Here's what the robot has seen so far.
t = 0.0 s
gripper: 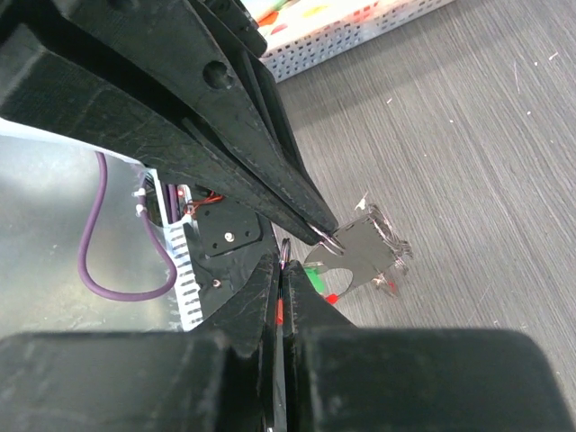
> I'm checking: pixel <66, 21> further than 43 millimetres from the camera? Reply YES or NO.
YES
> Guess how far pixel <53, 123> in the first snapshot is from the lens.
approx. 98 millimetres
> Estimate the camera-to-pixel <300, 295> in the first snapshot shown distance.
approx. 103 millimetres
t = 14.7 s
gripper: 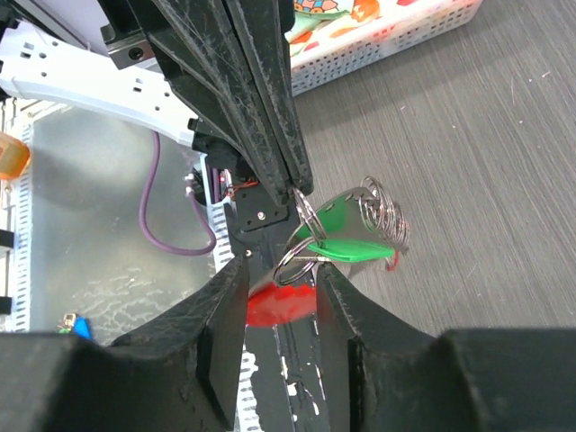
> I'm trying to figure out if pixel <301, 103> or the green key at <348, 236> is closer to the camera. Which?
the green key at <348, 236>
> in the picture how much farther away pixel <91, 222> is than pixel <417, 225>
approx. 163 millimetres
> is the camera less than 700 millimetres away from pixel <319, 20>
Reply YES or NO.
YES
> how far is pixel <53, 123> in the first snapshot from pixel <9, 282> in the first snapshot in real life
approx. 524 millimetres
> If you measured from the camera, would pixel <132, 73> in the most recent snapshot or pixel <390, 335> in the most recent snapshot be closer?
pixel <390, 335> in the most recent snapshot
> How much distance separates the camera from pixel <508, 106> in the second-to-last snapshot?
approx. 395 millimetres
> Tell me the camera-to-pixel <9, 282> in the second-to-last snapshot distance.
approx. 507 millimetres
